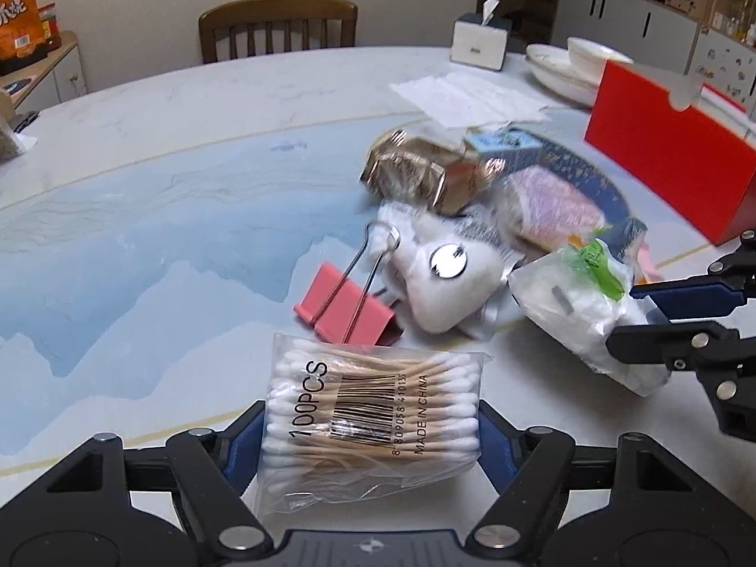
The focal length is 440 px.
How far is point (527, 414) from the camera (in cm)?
20.5
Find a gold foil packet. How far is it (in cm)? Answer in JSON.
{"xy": [422, 174], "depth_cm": 28.9}
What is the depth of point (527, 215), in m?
0.256
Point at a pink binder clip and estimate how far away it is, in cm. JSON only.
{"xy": [346, 313], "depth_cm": 22.2}
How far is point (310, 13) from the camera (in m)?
1.035
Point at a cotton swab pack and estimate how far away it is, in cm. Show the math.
Position in the image: (372, 418)
Edges: (264, 422), (479, 442)
Size in pixels = sqrt((479 - 264)**2 + (442 - 422)**2) = 216 px
Actual size ~ 6.8 cm
Depth = focal length * actual size / size in pixels = 440 * 6.8 / 216 = 13.9 cm
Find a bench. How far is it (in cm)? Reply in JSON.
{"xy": [143, 244], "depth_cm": 28.0}
